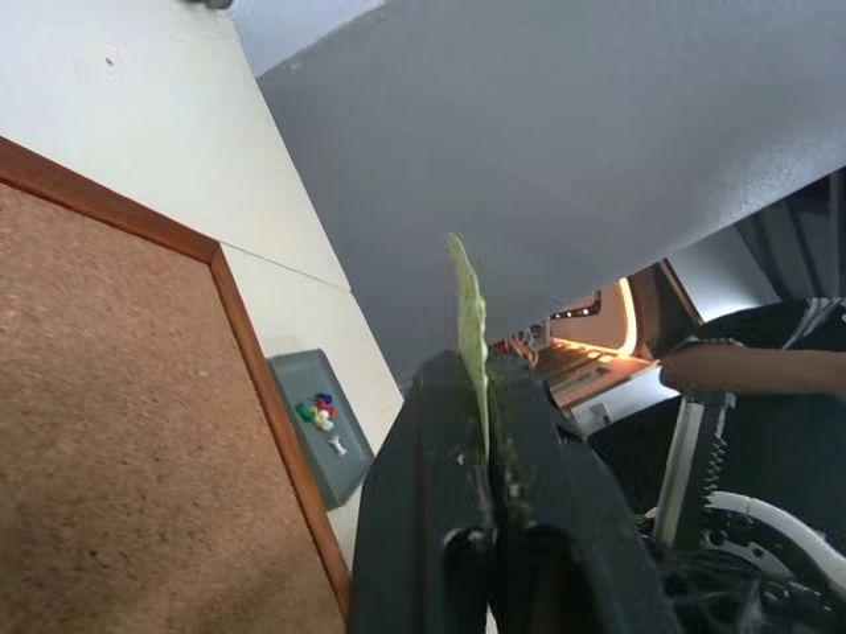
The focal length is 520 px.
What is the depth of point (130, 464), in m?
0.149
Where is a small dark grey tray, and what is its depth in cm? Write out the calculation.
Pixel: (304, 375)
Opposite edges: (297, 353), (354, 491)
Apparent size = sqrt((354 - 297)**2 + (491 - 353)**2) = 149 px
Actual size ~ 9.2 cm
Depth = focal length * actual size / apparent size = 520 * 9.2 / 149 = 32.1 cm
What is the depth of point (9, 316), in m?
0.136
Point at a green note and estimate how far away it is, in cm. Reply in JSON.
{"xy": [473, 362], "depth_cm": 8.3}
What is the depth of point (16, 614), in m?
0.104
